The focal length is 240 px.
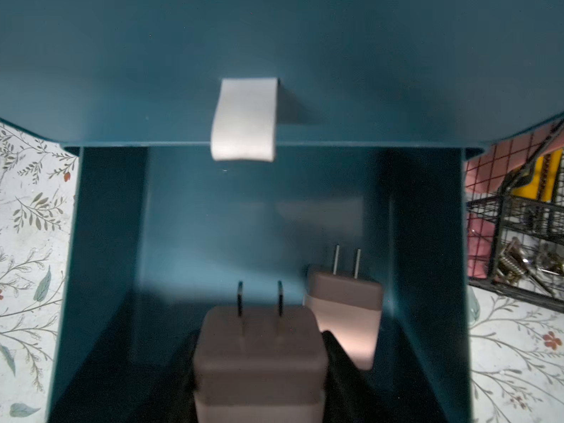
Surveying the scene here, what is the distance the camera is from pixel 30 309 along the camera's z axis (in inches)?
9.24

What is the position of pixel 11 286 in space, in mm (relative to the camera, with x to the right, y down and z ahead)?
(-294, 76, 238)

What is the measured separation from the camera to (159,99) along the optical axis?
0.223ft

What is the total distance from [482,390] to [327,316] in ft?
0.655

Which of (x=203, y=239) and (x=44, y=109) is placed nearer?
(x=44, y=109)

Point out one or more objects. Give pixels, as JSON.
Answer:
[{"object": "held plug", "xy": [259, 352]}]

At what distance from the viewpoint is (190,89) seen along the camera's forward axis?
0.065 metres

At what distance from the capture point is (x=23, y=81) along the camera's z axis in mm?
60

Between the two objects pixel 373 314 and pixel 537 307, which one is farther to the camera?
pixel 537 307

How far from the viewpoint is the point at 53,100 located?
6.7 cm

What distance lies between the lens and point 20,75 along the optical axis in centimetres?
5.7

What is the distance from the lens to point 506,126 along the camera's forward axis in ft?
0.272

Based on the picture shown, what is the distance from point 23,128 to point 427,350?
209mm

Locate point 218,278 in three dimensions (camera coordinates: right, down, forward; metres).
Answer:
(-0.043, 0.042, 0.160)

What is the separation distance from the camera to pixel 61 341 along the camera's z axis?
0.340 ft

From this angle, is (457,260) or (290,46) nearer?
(290,46)

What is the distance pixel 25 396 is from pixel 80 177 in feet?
0.896

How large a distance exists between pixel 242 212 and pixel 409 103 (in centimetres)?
11.5
